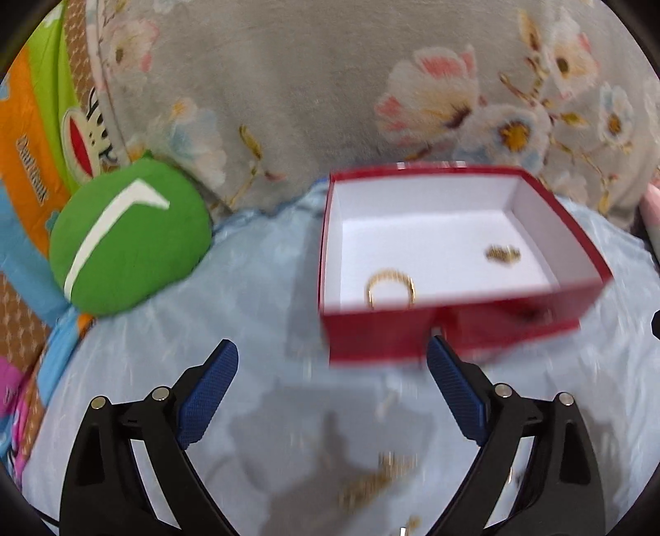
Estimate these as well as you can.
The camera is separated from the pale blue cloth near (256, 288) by 33.3 centimeters.
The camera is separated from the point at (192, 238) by 40.9 centimeters.
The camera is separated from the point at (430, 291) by 28.8 centimeters.
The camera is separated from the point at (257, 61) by 27.9 centimeters.
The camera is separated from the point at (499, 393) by 6.4 centimeters.
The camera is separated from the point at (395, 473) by 14.7 centimeters.
